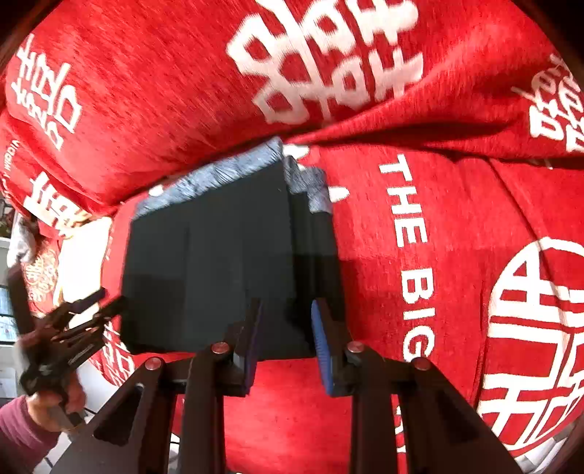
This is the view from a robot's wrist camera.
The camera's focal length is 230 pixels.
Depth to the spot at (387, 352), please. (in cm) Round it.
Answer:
18 centimeters
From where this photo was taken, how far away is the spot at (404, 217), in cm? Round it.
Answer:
20 centimeters
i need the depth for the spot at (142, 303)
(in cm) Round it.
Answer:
23 centimeters
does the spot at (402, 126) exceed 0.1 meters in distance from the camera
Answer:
Yes
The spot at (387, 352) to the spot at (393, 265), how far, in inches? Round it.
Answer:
3 inches
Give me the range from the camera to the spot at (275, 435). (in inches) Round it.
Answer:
8 inches
